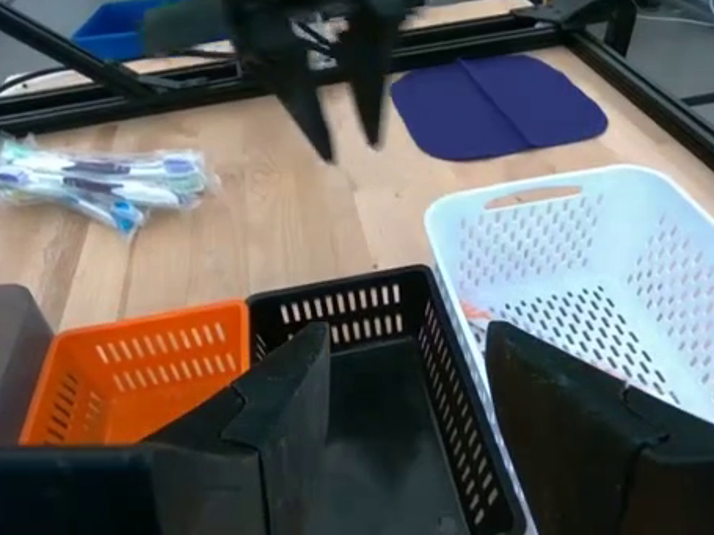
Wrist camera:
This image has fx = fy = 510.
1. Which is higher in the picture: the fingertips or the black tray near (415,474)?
the fingertips
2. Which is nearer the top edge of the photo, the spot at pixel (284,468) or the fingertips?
the fingertips
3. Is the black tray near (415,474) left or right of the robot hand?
right
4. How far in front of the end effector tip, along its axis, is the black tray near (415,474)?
about 11.2 cm
